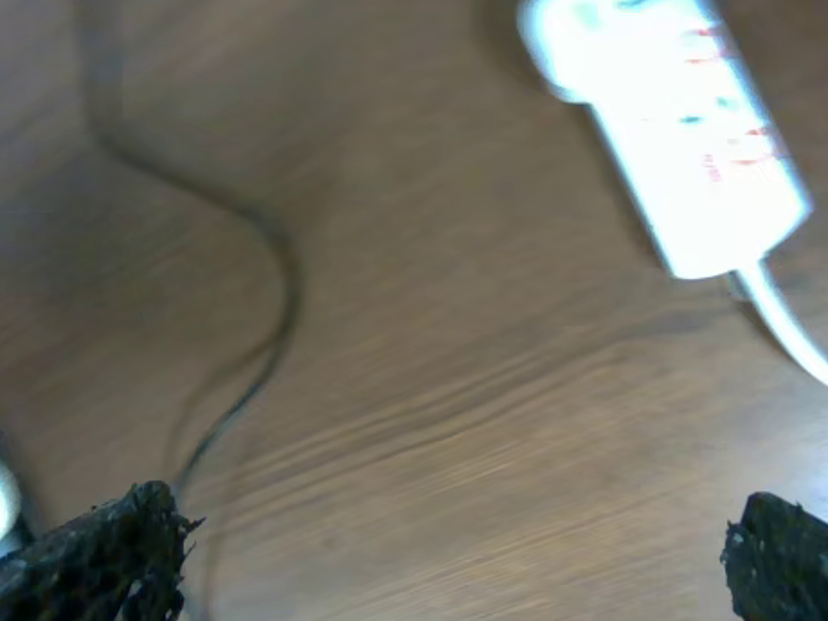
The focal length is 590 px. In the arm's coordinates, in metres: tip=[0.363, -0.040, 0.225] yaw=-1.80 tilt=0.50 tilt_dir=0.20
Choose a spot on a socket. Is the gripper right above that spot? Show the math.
Socket: pixel (684, 143)
Where the gripper would land: (557, 374)
Offset right in the picture: about 0.064 m
Offset up in the picture: about 0.118 m
Picture right, in the arm's axes = (cos(yaw), sin(yaw)) = (cos(-1.80), sin(-1.80)) = (-0.227, -0.974)
Picture up, in the arm's axes = (-sin(yaw), cos(yaw)) = (0.974, -0.227)
Move = offset right * picture right + offset up * picture up = 0.064 * (-0.227, -0.974) + 0.118 * (0.974, -0.227) = (0.100, -0.089) m
New position = tip + move = (0.363, -0.040) + (0.100, -0.089) = (0.463, -0.129) m
Length of the move = sqrt(0.100^2 + (-0.089)^2) = 0.134 m
Lined up (within 0.02 m)? 0.134 >= 0.02, so no
